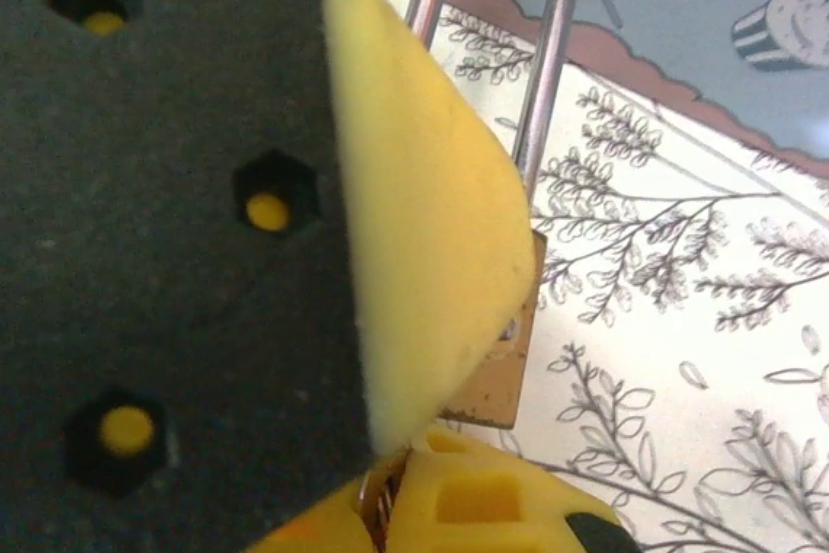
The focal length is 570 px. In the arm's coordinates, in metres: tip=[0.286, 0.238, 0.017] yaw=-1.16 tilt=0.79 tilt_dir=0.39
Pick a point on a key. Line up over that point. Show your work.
Key: pixel (375, 511)
Spot straight below the gripper: (382, 453)
Error right in the picture ≈ -0.002 m
Error up in the picture ≈ -0.007 m
Picture right, in the arm's axes = (cos(yaw), sin(yaw)) = (cos(-1.16), sin(-1.16)) = (0.399, -0.917)
Picture up, in the arm's axes = (-sin(yaw), cos(yaw)) = (0.917, 0.399)
Move = error right × picture right + error up × picture up = -0.002 × (0.399, -0.917) + (-0.007) × (0.917, 0.399) = (-0.007, -0.001) m
Goal = tip + move = (0.286, 0.238) + (-0.007, -0.001) = (0.279, 0.237) m
Length of the move = √((-0.007)² + (-0.001)²) = 0.007 m
Lined up already (within 0.02 m)? 0.007 < 0.02, so yes
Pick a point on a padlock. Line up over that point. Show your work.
Padlock: pixel (502, 390)
Spot straight below the gripper: (382, 453)
Error right in the picture ≈ 0.014 m
Error up in the picture ≈ 0.007 m
Picture right, in the arm's axes = (cos(yaw), sin(yaw)) = (cos(-1.16), sin(-1.16)) = (0.399, -0.917)
Picture up, in the arm's axes = (-sin(yaw), cos(yaw)) = (0.917, 0.399)
Move = error right × picture right + error up × picture up = 0.014 × (0.399, -0.917) + 0.007 × (0.917, 0.399) = (0.012, -0.010) m
Goal = tip + move = (0.286, 0.238) + (0.012, -0.010) = (0.298, 0.228) m
Length of the move = √(0.012² + (-0.010)²) = 0.016 m
Lined up already (within 0.02 m)? 0.016 < 0.02, so yes
